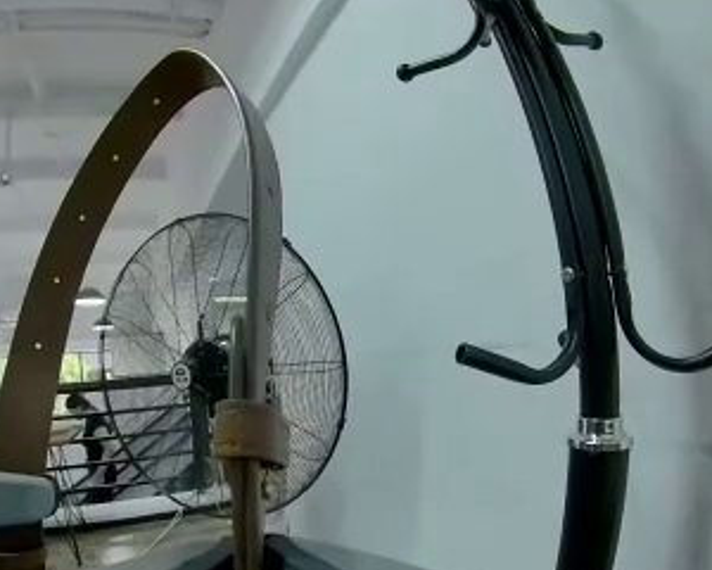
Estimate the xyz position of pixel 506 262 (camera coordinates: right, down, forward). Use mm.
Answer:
(269, -45, 663)

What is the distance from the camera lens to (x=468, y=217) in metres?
0.73

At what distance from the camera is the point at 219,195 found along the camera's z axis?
2209 millimetres

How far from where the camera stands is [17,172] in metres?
2.73

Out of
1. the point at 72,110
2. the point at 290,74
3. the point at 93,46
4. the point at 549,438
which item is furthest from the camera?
the point at 72,110

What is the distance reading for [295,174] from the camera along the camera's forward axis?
4.431 feet

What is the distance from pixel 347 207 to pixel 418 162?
287 mm

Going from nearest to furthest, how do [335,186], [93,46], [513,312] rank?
[513,312] → [335,186] → [93,46]

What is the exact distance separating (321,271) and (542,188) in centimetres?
72.6

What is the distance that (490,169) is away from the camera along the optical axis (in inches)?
27.35

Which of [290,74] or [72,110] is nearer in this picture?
[290,74]

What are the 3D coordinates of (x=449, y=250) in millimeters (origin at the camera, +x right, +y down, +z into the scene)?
(193, -72, 774)

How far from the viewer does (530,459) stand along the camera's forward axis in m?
0.57

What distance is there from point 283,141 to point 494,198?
3.328ft

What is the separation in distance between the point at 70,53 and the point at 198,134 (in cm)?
124.9

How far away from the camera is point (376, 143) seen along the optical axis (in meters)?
0.97

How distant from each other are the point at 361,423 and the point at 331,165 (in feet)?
2.59

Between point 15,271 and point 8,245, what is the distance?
1.518ft

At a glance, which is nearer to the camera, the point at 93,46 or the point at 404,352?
the point at 404,352

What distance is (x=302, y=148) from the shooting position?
1.30 meters

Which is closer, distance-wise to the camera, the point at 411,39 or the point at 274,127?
the point at 411,39

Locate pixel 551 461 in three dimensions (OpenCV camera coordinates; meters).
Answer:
(0.338, 0.270, 0.544)

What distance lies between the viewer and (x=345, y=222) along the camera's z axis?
1.08m
